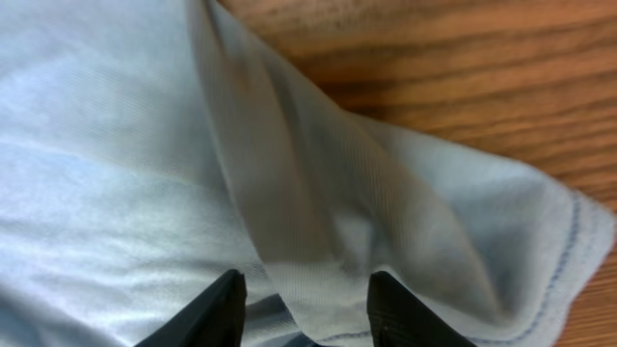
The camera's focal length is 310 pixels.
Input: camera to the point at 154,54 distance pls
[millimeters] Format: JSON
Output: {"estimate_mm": 95}
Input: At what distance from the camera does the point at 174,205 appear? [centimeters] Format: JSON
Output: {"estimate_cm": 11.2}
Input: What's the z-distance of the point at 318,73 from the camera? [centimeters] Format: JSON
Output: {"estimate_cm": 9.7}
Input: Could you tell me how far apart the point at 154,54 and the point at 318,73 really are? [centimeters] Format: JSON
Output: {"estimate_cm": 5.0}
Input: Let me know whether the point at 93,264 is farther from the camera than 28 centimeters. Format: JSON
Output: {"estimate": false}
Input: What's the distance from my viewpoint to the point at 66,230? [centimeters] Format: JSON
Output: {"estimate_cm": 11.5}
